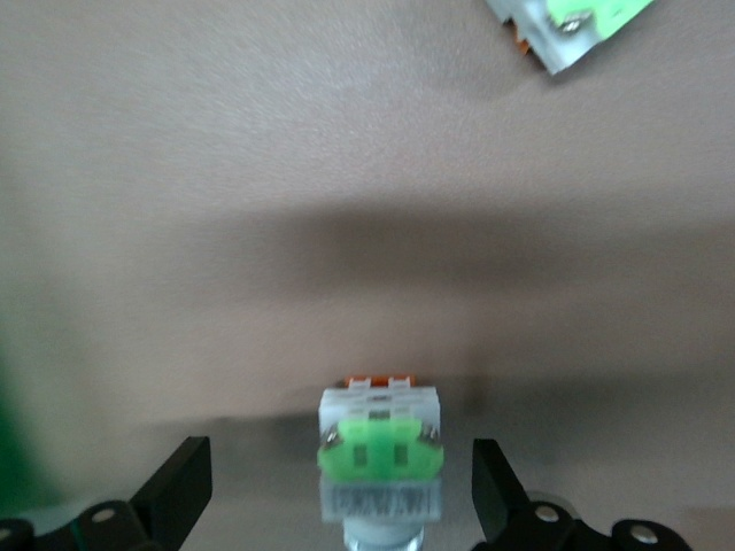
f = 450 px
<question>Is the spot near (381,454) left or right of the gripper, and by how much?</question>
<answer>right: 1.4 cm</answer>
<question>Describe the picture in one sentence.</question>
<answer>Two black gripper fingers sit on either side of a small part with a green and white body and an orange tip on a plain greyish-beige surface, with a similar part partly visible at the top right.</answer>
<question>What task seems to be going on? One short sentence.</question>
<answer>The gripper seems to be lining up to pick up a small green and white component.</answer>
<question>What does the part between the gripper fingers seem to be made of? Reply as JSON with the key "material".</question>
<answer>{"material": "plastic and metal"}</answer>
